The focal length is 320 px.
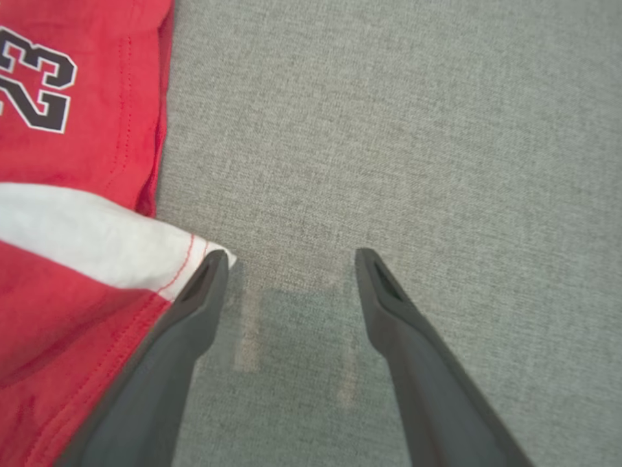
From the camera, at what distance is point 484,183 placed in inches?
5.79

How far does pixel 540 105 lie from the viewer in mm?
158

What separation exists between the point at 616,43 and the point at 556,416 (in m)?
0.189

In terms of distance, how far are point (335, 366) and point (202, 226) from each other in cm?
7.8

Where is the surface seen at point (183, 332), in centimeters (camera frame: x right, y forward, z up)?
(-3.0, 7.2, -2.3)

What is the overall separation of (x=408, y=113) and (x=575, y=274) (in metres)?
0.099

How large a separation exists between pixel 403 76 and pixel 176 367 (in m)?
0.152

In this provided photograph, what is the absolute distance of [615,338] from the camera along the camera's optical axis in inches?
5.58

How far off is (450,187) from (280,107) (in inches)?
3.25

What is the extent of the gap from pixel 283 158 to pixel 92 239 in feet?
0.266

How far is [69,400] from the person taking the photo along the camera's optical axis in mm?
103

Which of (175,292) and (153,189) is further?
(153,189)

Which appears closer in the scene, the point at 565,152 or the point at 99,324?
the point at 99,324

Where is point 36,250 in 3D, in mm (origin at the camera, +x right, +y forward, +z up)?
(-76, 80, -5)

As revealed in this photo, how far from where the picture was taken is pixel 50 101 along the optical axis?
12.0 centimetres

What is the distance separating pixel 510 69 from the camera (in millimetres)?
161

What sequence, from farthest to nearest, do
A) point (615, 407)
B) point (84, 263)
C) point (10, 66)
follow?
point (615, 407)
point (10, 66)
point (84, 263)

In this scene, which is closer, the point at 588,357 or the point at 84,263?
the point at 84,263

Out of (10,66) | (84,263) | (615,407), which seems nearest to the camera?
(84,263)

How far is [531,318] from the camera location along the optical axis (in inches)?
5.47

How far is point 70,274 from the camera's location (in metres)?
0.085

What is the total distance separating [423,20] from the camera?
6.36 inches

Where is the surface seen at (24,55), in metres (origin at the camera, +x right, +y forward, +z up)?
(-0.115, 0.114, 0.072)
